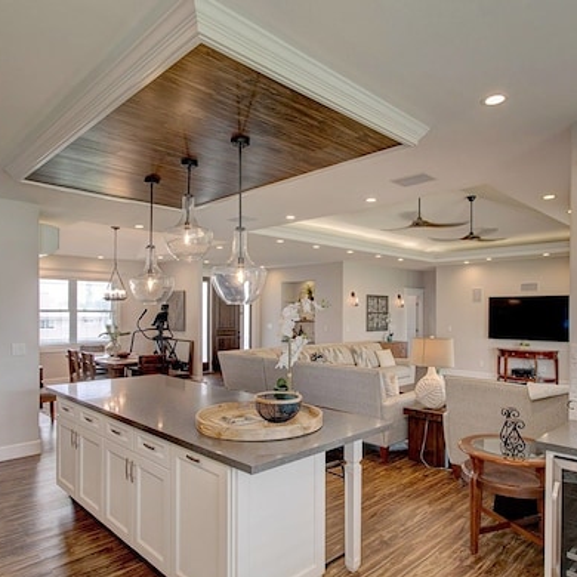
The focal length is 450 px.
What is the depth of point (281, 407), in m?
2.39
